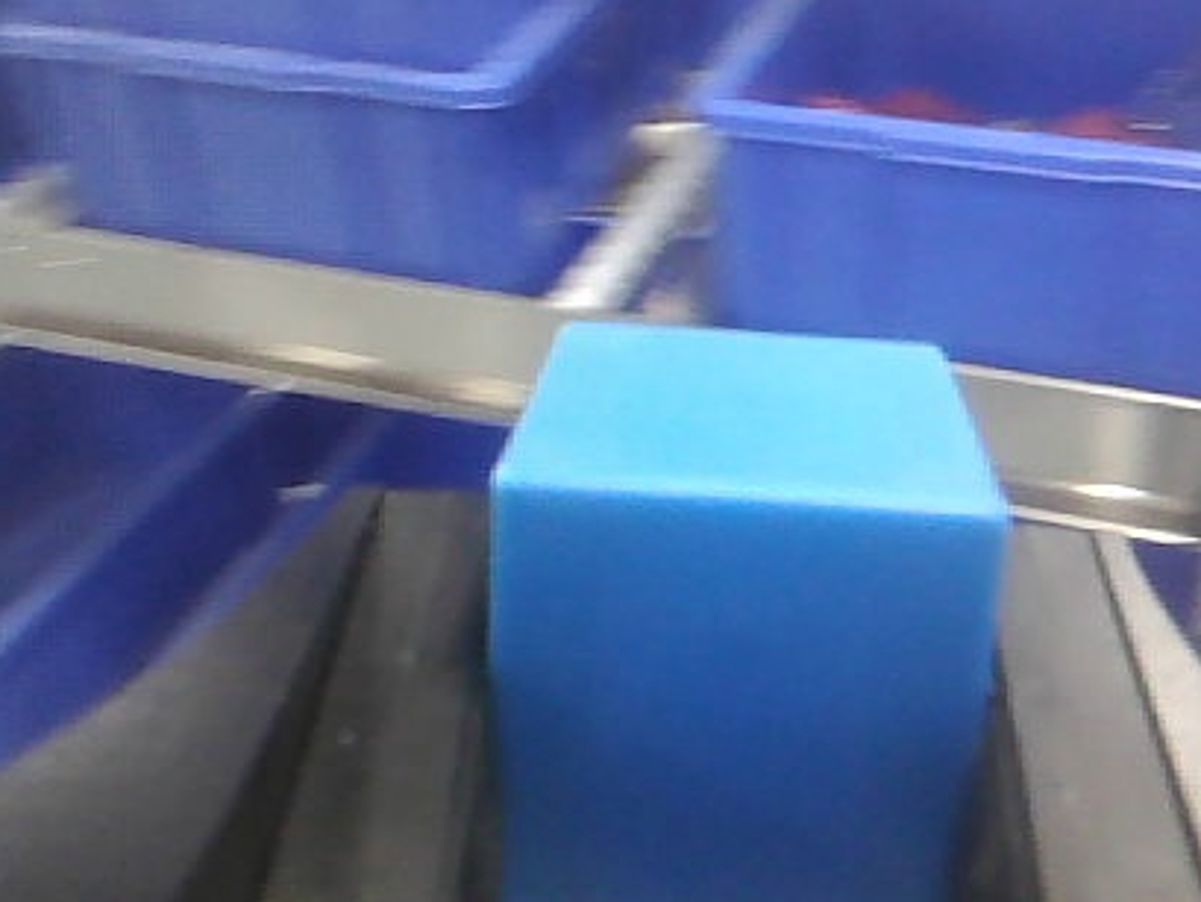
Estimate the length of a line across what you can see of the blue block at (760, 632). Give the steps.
Physical span ≈ 3.3 cm
Opposite edges: (495, 615), (993, 647)
Span in the image = √((993 − 495)² + (647 − 615)²) = 499 px
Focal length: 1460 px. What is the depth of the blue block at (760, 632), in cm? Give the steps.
Distance = focal length × physical span ÷ span in the image = 1460 × 3.3 ÷ 499 = 9.7 cm
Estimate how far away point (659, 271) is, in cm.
98.2
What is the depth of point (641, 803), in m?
0.107
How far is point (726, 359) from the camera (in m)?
0.113
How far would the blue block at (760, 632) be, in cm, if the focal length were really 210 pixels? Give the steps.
Distance = focal length × physical span ÷ span in the image = 210 × 3.3 ÷ 499 = 1.4 cm
